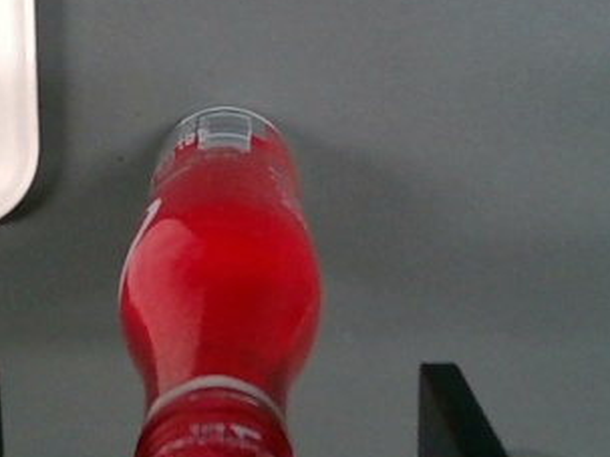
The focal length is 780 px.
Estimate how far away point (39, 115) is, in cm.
28.9
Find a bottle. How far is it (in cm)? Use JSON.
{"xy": [220, 288], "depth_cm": 16.9}
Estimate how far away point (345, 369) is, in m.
0.32
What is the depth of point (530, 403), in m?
0.33
